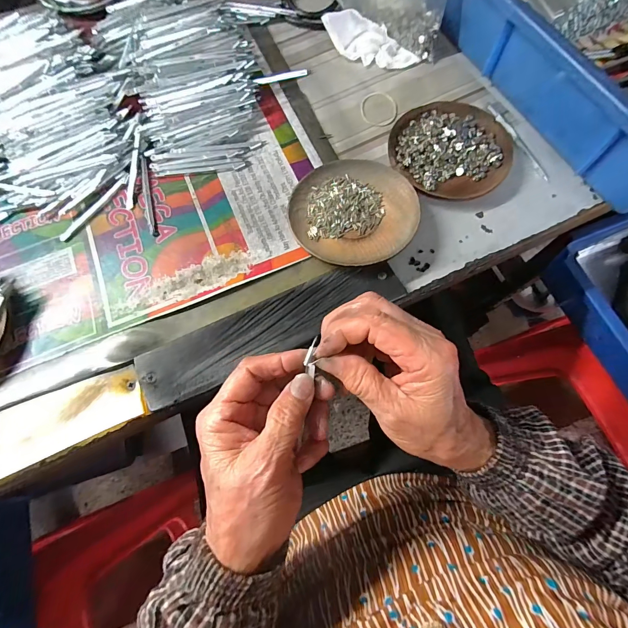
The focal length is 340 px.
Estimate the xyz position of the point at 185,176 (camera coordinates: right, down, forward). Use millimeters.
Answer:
(-130, -139, 343)

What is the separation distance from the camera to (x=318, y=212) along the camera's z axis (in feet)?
1.013

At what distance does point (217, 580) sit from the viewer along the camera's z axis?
0.592 ft

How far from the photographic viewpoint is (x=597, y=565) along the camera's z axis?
0.775 feet

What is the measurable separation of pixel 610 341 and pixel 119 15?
68.3cm

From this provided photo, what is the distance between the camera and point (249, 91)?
1.149 ft

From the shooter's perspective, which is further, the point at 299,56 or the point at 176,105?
the point at 299,56

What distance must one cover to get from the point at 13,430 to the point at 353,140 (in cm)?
39.9

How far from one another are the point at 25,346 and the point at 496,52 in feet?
1.730

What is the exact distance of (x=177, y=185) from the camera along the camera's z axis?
0.341 meters

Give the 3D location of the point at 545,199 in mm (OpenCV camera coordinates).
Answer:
(224, -111, 328)

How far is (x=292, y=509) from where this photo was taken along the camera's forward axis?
212 millimetres

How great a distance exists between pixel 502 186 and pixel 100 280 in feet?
1.284

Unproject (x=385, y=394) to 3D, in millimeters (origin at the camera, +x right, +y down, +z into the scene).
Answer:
(42, 47, 198)

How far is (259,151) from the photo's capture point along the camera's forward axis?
350 millimetres

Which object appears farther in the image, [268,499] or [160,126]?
[160,126]

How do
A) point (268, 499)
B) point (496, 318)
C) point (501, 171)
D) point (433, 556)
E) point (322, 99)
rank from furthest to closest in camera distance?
point (496, 318), point (322, 99), point (501, 171), point (433, 556), point (268, 499)

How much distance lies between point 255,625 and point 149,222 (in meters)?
0.322

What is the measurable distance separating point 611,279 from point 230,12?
582 millimetres

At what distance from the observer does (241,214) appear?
32.8cm

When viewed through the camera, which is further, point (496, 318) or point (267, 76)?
point (496, 318)

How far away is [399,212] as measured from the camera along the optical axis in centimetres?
30.6

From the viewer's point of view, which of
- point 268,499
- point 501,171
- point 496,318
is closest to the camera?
point 268,499
